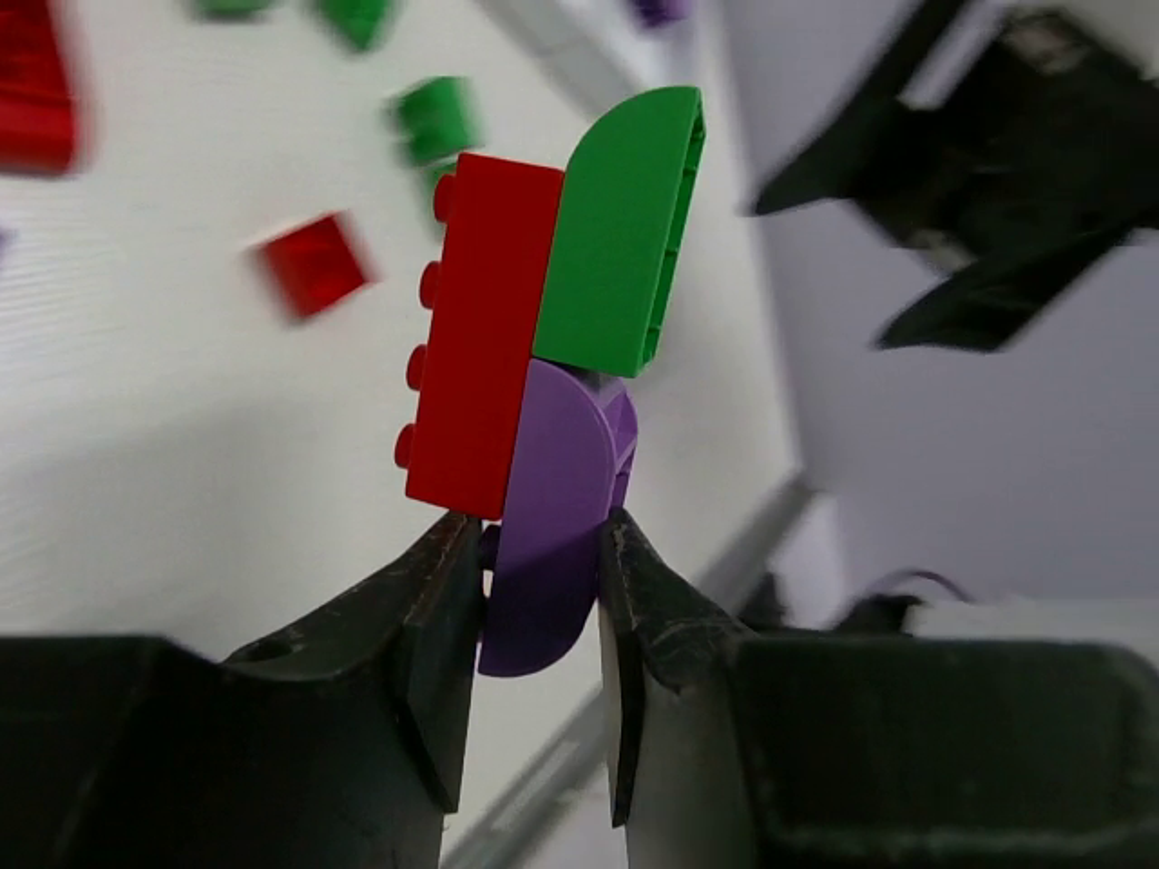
How far does the red lego at x=497, y=207 extend at its longest?
[1] 6.2 cm
[2] 3.5 cm
Answer: 1
Tell me if the red lego at x=497, y=207 would slide into a 3.5 cm opening without touching the sides.
[1] No
[2] Yes
Answer: 2
Range to the red lego at x=497, y=207?
[1] 8.0 cm
[2] 12.0 cm
Answer: 2
